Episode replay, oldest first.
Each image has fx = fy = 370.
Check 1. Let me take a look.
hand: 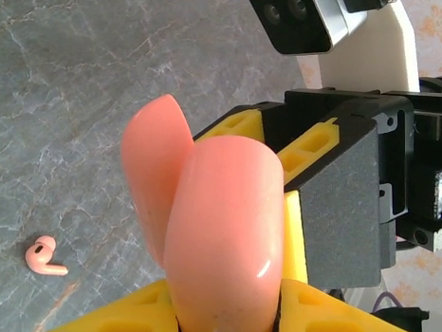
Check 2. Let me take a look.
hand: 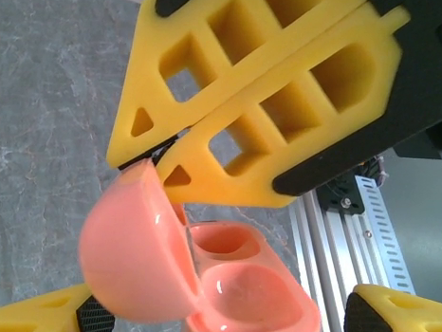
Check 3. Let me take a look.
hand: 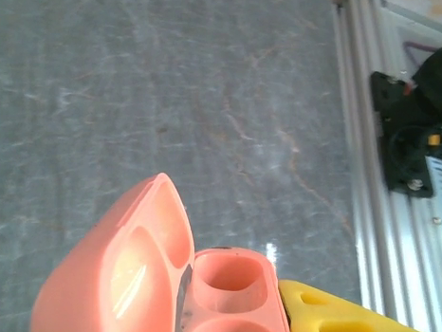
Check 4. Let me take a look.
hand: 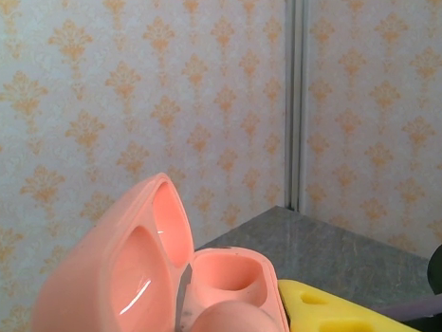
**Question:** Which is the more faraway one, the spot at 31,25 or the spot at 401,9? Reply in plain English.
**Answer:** The farther one is the spot at 401,9.

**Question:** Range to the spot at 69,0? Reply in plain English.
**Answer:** That's 19.1 in.

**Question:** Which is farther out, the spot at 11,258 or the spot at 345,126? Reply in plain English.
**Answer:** The spot at 345,126.

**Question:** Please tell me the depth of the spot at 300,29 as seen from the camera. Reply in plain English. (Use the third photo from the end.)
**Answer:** Somewhere near 2.6 in.

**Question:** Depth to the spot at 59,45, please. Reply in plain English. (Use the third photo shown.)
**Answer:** Somewhere near 15.6 in.

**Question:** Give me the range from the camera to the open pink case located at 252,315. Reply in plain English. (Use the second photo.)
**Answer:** The depth is 2.8 in.

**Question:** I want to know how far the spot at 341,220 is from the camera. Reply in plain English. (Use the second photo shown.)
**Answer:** 20.0 in or so.

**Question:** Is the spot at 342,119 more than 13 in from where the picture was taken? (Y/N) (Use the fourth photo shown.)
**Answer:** Y

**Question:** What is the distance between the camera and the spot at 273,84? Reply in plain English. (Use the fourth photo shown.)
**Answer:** About 32.0 in from the camera.

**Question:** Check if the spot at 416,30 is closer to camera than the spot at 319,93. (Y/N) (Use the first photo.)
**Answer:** N

